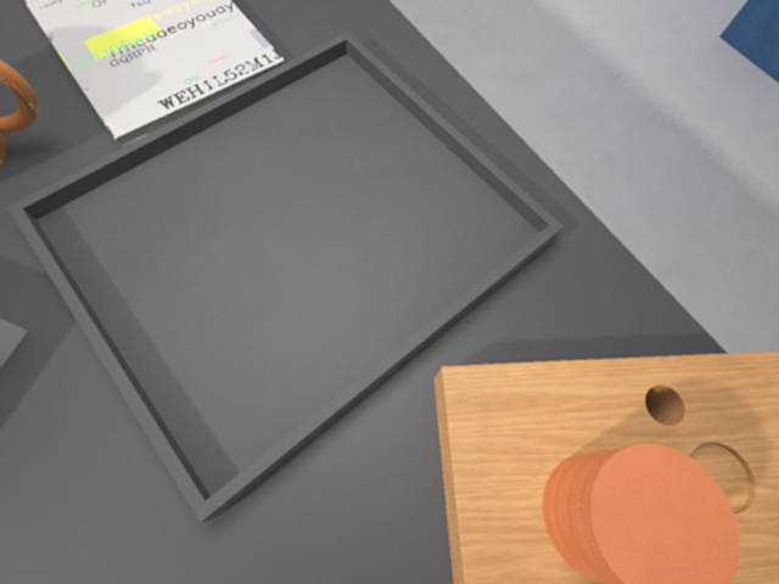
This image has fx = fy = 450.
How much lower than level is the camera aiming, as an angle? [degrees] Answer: 67
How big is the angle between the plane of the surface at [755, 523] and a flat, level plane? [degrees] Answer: 0
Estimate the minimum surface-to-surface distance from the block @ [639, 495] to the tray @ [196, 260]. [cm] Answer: 2
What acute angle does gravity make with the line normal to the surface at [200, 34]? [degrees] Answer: 0
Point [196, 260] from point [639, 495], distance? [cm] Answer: 26
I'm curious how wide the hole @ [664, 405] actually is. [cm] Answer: 2
